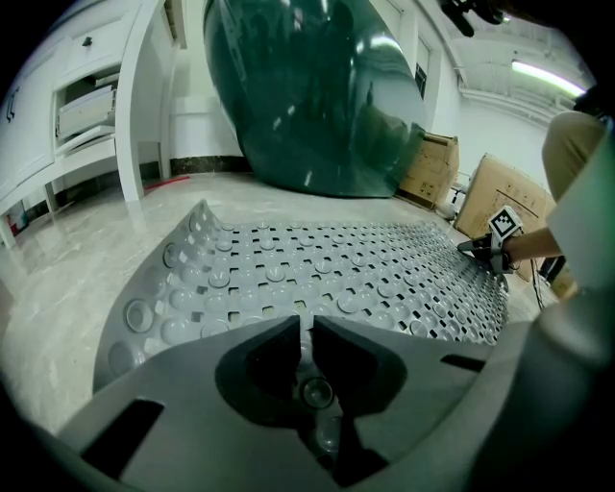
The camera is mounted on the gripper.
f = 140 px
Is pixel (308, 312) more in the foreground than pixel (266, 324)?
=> No
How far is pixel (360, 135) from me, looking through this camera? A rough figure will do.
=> Roughly 39 centimetres
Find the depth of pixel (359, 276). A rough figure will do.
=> Roughly 17 centimetres
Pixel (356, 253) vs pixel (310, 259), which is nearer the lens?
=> Pixel (310, 259)
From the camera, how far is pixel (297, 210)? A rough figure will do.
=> Roughly 33 centimetres
